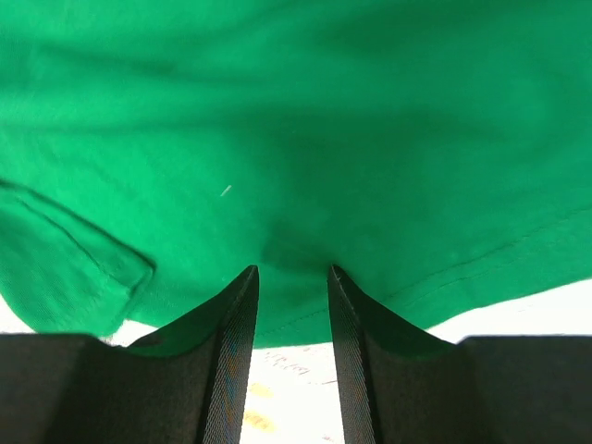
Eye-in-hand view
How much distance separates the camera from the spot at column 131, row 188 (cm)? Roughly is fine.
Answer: 16 centimetres.
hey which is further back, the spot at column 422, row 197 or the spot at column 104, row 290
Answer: The spot at column 104, row 290.
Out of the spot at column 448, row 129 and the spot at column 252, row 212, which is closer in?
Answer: The spot at column 448, row 129.
